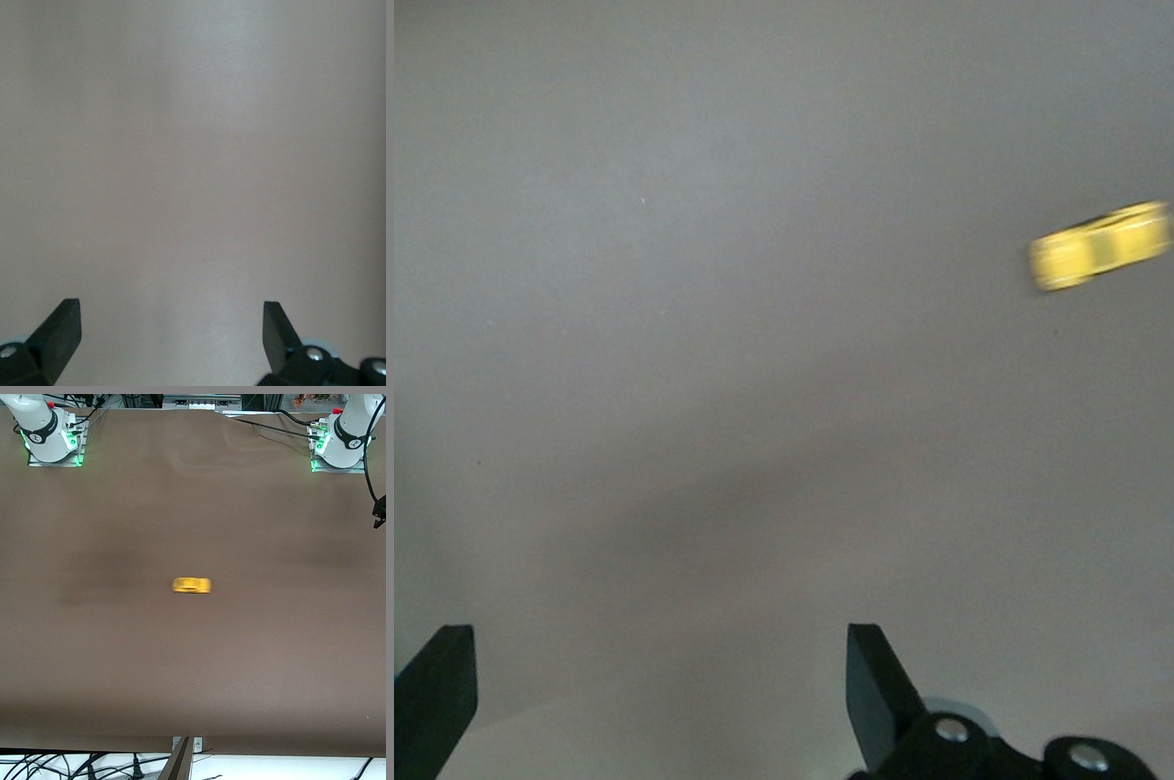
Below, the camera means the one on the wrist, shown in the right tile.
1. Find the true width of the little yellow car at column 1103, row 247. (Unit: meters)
Approx. 0.047 m.
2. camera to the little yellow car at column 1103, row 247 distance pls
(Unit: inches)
Approx. 21.3 in.
